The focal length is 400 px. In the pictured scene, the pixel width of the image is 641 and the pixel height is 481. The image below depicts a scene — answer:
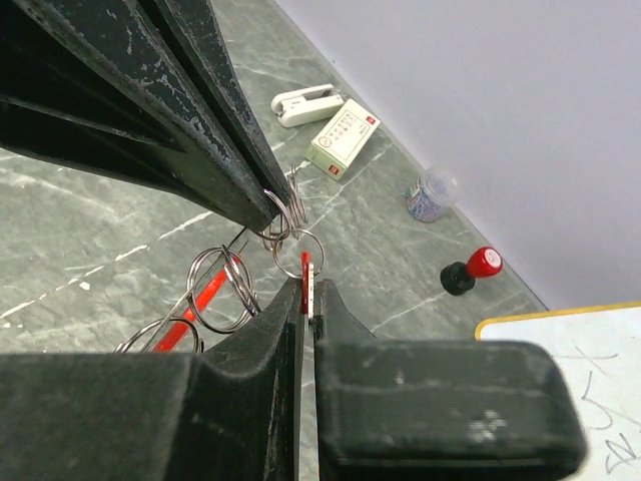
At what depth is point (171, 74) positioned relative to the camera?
8.4 cm

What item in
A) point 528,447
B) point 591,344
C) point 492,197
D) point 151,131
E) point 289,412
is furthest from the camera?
point 492,197

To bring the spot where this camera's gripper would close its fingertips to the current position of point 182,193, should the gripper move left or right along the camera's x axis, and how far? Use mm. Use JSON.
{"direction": "left", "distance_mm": 41}

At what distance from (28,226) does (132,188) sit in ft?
0.31

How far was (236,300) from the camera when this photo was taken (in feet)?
1.29

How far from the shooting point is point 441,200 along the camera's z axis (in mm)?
513

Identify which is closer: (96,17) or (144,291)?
(96,17)

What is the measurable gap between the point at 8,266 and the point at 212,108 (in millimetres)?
339

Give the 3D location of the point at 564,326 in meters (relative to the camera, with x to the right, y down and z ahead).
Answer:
(0.270, 0.101, 0.446)

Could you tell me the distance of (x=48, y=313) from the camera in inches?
12.79

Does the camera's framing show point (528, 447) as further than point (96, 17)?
No

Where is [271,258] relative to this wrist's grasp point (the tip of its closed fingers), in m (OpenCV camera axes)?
(-0.058, 0.005, 0.282)

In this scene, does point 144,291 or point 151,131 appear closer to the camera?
point 151,131

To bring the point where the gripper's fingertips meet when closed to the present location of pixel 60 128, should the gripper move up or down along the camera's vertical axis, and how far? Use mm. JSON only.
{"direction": "up", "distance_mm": 47}

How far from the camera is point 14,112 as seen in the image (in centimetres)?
10.4

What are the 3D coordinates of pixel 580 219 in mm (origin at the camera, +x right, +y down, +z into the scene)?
(326, -23, 504)

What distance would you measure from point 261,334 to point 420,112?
1.851ft

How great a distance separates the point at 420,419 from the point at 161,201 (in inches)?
16.71

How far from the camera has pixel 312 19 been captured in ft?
2.10

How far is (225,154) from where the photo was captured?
0.10m

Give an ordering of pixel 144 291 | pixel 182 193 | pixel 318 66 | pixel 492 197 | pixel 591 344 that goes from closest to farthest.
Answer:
pixel 182 193, pixel 144 291, pixel 591 344, pixel 492 197, pixel 318 66

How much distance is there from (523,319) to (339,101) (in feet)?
1.21

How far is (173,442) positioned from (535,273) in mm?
642

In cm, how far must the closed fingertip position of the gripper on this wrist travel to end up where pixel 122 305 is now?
27.4

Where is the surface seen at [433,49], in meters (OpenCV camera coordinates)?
(0.143, -0.255, 0.531)

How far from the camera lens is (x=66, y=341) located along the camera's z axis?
32.1cm

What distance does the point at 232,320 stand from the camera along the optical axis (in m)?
0.38
